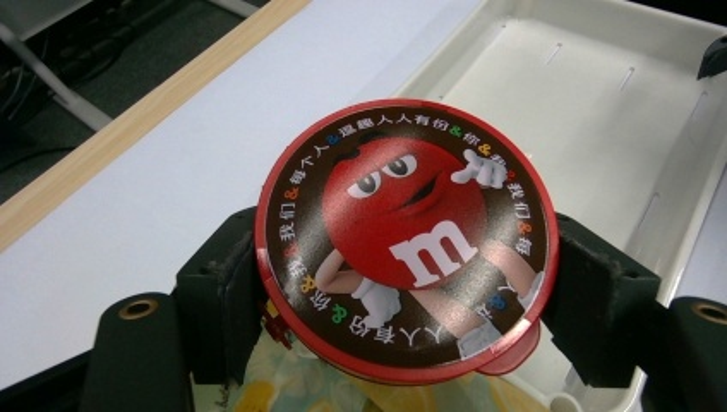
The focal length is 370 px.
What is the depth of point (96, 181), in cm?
32.0
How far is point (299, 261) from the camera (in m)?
0.067
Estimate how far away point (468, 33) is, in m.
0.332
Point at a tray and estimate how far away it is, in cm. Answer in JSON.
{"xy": [571, 71], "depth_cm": 32.8}
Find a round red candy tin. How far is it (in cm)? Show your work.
Pixel: (407, 230)
Endpoints: (256, 242), (556, 242)
Size in the image = 556 − 256 = 300 px
Actual size ≈ 5.6 cm
Depth = focal length × actual size ÷ size in the image = 370 × 5.6 ÷ 300 = 6.9 cm
